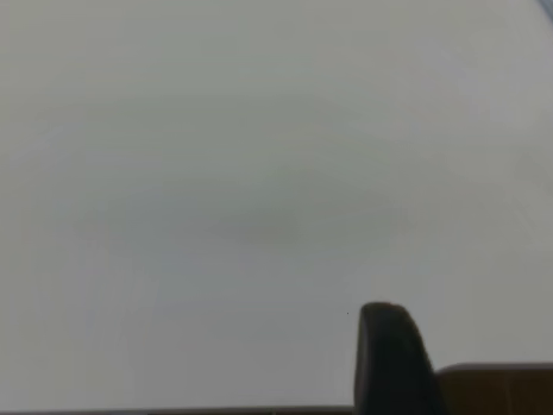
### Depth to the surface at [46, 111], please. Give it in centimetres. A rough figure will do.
Roughly 53 centimetres

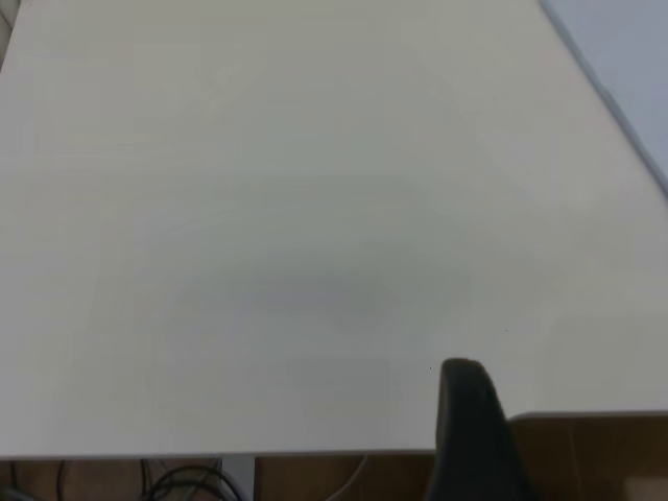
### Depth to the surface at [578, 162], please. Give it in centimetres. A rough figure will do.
Roughly 55 centimetres

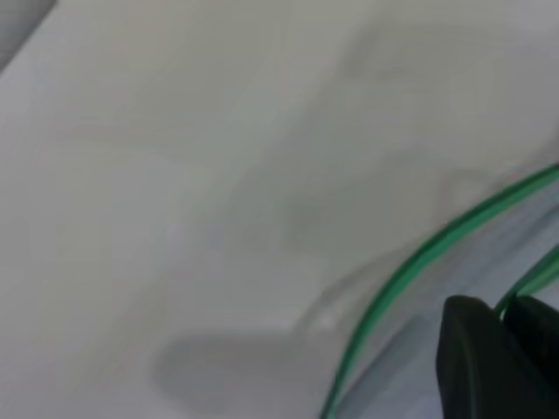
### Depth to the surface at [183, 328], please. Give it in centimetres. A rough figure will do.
Roughly 26 centimetres

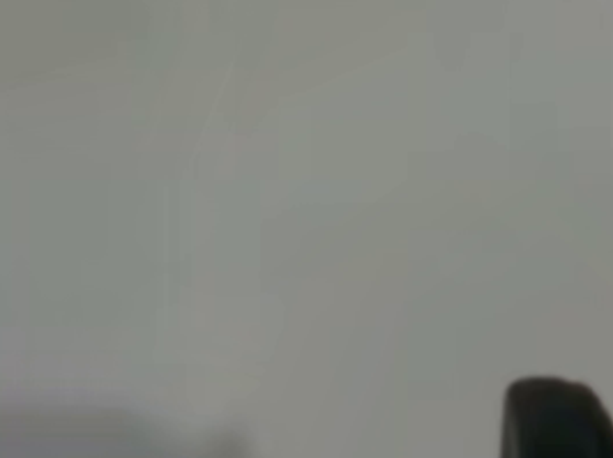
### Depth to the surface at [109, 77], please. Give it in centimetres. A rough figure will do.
Roughly 46 centimetres

